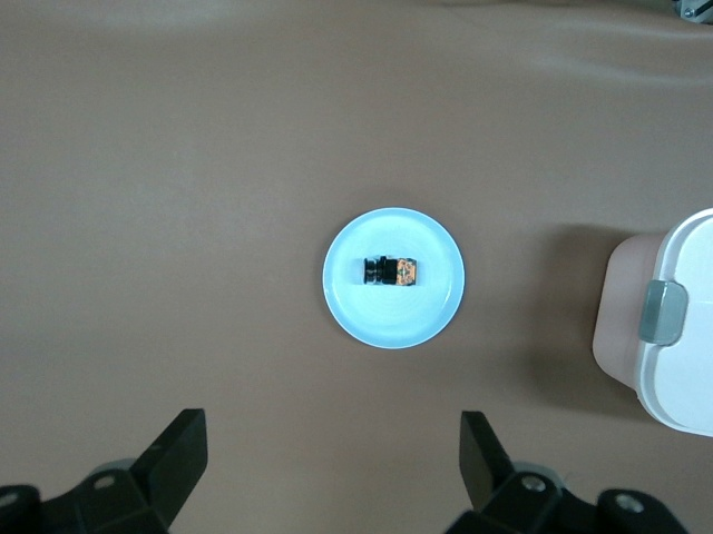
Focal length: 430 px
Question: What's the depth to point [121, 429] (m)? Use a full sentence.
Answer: The distance from the camera to point [121, 429] is 0.587 m.

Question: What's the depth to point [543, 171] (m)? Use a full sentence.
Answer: The distance from the camera to point [543, 171] is 0.583 m.

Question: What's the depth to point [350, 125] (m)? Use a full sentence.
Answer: The distance from the camera to point [350, 125] is 0.574 m.

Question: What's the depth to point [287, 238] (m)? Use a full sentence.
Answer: The distance from the camera to point [287, 238] is 0.580 m.

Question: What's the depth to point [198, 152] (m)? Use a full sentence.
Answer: The distance from the camera to point [198, 152] is 0.571 m.

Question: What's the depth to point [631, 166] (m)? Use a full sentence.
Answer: The distance from the camera to point [631, 166] is 0.585 m.

